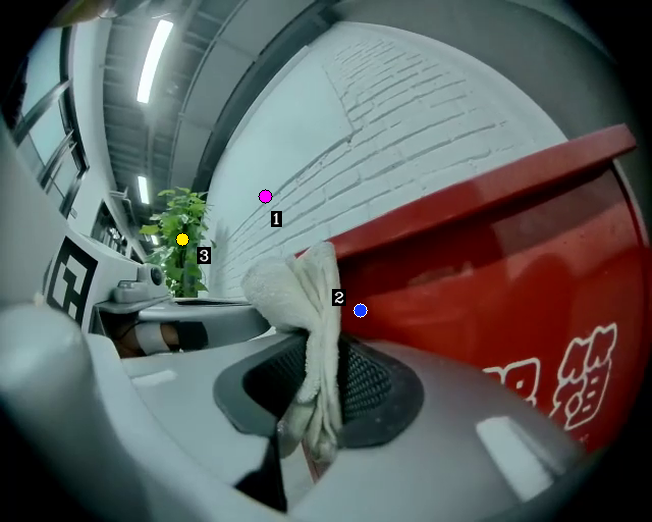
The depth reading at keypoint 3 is 36 inches.
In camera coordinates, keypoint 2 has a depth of 5 inches.
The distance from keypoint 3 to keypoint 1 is 32 inches.
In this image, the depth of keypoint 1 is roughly 28 inches.
